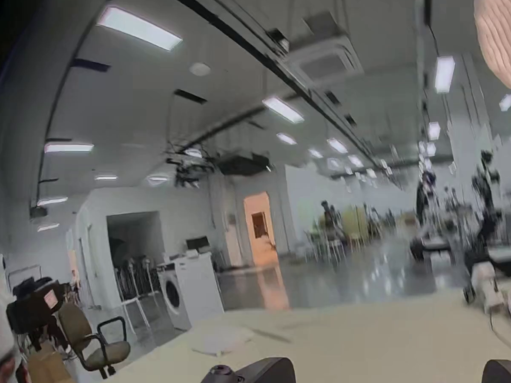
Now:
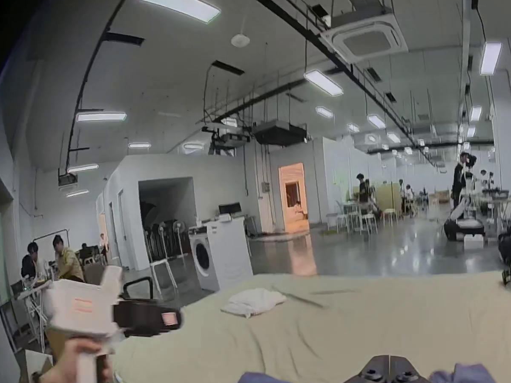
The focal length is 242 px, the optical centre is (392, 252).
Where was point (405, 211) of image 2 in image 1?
[372, 235]
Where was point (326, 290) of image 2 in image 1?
[294, 324]
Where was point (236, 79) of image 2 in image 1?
[199, 108]
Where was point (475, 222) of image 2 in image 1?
[441, 240]
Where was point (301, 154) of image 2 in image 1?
[265, 183]
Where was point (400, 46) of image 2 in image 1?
[355, 68]
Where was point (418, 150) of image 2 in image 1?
[381, 172]
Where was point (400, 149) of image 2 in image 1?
[362, 172]
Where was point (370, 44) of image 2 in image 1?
[327, 67]
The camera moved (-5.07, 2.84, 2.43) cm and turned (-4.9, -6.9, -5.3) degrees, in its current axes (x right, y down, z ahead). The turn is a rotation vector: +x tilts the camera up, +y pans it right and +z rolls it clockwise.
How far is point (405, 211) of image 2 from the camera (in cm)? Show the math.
Match in image 1: (372, 235)
Lens distortion: small
Corrected for the turn = (372, 235) rotated by (4.9, 6.9, 5.3) degrees = (404, 214)
Disparity in y = 214 - 211 = 3 px, too small to triangulate
Depth by eye ≈ 731.0 cm
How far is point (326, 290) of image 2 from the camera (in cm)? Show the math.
Match in image 1: (294, 324)
Lens distortion: too large to triangulate
Depth by eye ≈ 112.0 cm
